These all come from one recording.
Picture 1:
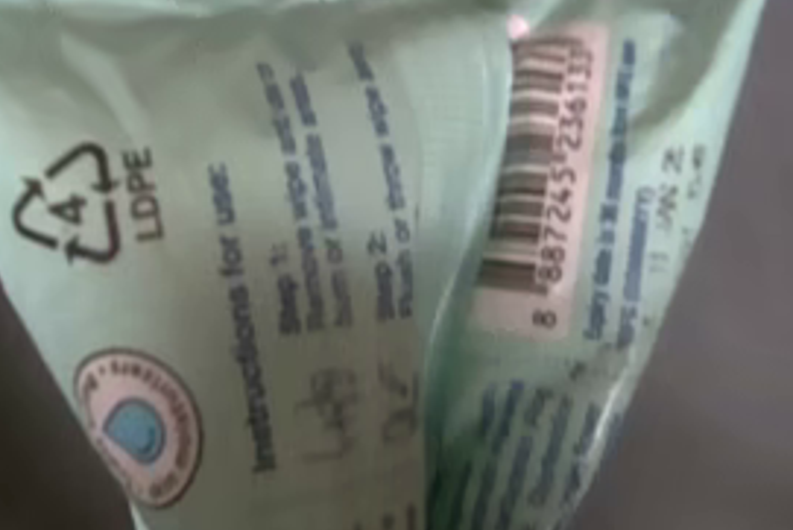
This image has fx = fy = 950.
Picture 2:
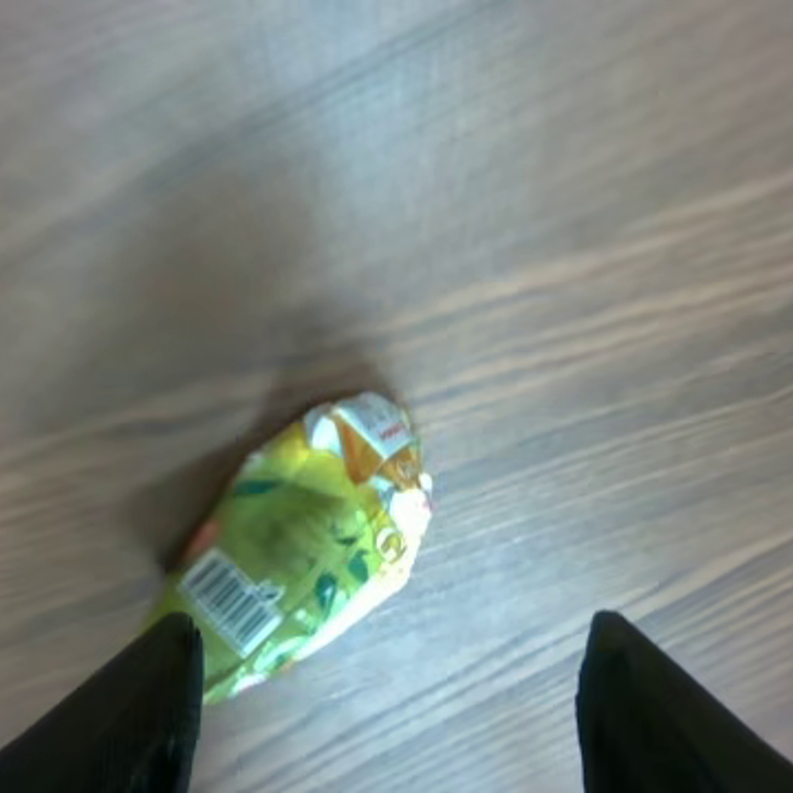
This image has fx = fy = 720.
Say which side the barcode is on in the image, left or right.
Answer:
left
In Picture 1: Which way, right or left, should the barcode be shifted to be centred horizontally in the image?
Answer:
left
